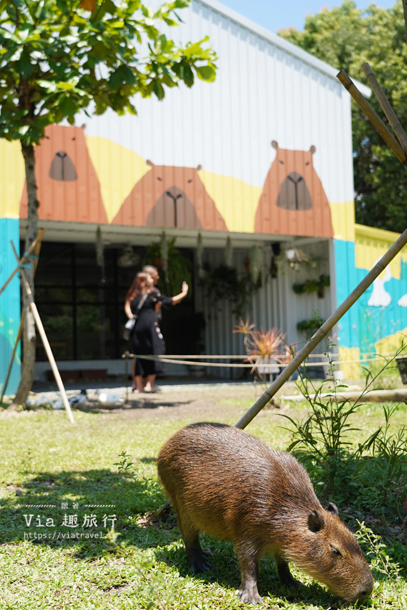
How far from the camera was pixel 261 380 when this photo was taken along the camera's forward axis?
1145 cm

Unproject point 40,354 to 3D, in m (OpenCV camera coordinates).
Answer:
(-4.59, 1.40, 15.35)

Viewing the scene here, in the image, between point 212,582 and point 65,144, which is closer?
point 212,582

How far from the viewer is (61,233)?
12.2m

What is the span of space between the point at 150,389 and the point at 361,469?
282 inches

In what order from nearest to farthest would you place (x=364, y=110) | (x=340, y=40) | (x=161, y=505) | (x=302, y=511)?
(x=302, y=511) → (x=364, y=110) → (x=161, y=505) → (x=340, y=40)

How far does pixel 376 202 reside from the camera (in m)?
22.8

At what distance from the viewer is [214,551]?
3116 millimetres

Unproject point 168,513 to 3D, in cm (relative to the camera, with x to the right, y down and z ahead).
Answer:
(-23, 136, 357)

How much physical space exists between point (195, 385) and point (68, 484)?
856 centimetres

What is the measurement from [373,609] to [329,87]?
1336 cm

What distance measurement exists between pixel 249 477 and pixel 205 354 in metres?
14.2

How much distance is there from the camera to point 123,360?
1613 cm

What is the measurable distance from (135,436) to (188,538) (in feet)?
11.0

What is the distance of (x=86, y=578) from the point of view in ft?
8.98

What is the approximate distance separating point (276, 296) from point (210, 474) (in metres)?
12.1

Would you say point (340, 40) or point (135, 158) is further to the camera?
point (340, 40)

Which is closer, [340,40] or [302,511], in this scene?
[302,511]

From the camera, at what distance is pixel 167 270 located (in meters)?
13.4

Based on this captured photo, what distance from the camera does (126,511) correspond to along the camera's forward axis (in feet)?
12.0

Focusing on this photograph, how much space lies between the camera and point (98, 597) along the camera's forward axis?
99.8 inches

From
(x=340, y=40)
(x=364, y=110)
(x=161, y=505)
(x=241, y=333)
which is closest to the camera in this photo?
(x=364, y=110)

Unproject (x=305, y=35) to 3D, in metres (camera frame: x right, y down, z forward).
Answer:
(4.63, -12.29, 25.11)
